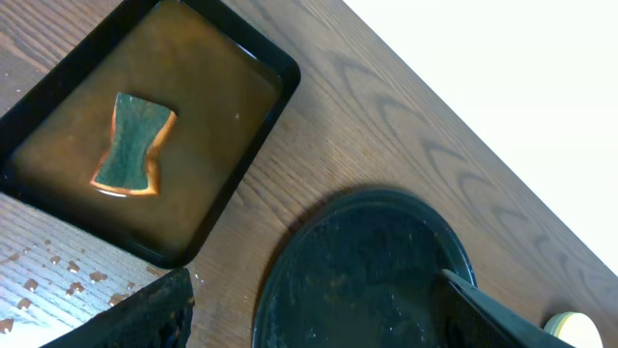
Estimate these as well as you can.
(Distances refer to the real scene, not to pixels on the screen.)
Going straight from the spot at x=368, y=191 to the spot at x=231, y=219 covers 7.5 inches.
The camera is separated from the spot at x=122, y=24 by 12.4 inches.
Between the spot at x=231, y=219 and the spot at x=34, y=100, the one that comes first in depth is the spot at x=34, y=100.
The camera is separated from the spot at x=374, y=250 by 16.9 inches.
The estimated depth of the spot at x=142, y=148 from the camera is 11.7 inches.
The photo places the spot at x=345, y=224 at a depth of 16.3 inches.
